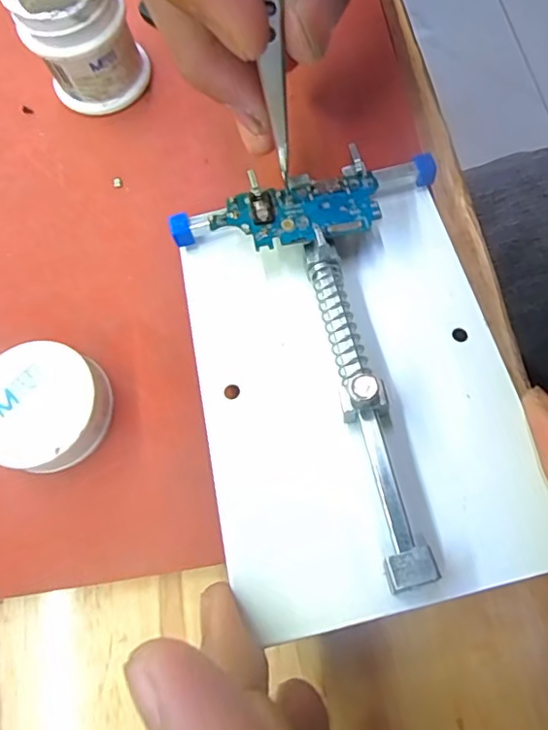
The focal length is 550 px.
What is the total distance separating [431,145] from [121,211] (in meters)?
0.109

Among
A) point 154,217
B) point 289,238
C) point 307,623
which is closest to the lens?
point 307,623

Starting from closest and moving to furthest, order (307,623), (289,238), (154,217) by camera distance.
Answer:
(307,623) → (289,238) → (154,217)

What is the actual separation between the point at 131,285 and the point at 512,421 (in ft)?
0.387

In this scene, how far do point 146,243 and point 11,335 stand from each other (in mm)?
49

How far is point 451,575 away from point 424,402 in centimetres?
4.1

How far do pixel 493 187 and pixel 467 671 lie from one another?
0.864ft

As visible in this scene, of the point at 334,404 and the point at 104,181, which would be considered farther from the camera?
the point at 104,181

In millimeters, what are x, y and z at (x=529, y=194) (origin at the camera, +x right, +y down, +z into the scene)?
(149, -100, 306)

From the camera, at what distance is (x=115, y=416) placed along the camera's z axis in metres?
0.163

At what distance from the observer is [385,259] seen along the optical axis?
0.527 feet

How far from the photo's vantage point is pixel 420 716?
14.2 centimetres

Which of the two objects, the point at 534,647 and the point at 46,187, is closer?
the point at 534,647

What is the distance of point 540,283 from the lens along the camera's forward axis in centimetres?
30.1

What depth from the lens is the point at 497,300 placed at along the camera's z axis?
0.168 metres

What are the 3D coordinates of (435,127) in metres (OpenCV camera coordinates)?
(0.058, -0.085, 0.187)

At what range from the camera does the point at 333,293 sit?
0.517 ft

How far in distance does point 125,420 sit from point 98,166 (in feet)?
0.293

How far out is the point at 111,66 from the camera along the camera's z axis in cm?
17.7

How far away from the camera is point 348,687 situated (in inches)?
5.76

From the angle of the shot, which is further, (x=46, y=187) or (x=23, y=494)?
(x=46, y=187)

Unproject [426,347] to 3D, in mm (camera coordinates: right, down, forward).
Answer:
(42, -5, 149)

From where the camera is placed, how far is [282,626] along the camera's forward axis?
12.7cm
